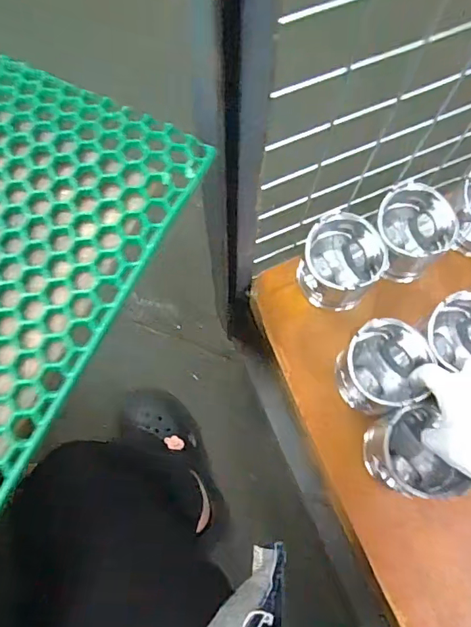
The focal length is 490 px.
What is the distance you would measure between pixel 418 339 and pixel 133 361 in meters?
0.489

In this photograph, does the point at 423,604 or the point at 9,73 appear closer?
the point at 9,73

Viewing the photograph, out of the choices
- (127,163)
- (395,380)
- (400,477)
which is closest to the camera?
(127,163)

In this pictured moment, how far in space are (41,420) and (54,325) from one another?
0.038m

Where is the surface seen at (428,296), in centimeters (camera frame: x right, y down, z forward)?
(24.8, -2.2, 62.5)

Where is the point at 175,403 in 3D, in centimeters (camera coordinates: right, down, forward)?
(-10.4, 15.8, 85.1)

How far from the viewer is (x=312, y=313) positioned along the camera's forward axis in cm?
60.9

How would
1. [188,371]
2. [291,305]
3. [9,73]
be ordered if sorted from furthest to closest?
[188,371] > [291,305] > [9,73]

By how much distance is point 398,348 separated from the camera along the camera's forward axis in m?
0.530

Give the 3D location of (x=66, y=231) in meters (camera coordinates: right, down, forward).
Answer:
(-0.073, -0.036, 0.211)

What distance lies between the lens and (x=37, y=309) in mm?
201

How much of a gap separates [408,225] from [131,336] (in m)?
0.479

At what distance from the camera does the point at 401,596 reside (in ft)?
1.678

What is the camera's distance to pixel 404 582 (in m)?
0.517

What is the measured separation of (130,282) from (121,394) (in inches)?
25.77

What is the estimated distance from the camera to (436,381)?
477mm

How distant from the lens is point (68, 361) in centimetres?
19.4

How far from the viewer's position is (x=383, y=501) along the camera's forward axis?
54.0 cm

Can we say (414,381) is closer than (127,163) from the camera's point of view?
No

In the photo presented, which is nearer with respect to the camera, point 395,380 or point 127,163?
point 127,163

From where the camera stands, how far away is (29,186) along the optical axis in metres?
0.218

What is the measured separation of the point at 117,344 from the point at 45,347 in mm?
640

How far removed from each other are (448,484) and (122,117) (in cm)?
47.5
